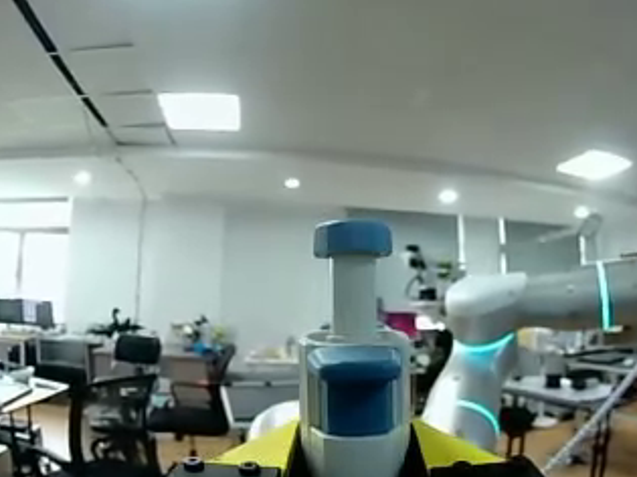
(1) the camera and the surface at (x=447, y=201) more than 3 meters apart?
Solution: Yes.
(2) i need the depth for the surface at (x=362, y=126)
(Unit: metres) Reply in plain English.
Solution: 3.44 meters from the camera.
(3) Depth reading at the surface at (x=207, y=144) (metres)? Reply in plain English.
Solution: I'd estimate 3.76 meters.
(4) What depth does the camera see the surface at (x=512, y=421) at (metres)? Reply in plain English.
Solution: About 3.39 meters from the camera.
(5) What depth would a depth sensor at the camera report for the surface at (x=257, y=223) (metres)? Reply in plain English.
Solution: About 5.36 meters from the camera.
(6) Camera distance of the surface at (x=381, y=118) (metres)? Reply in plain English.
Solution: The surface at (x=381, y=118) sits about 3.27 meters away.
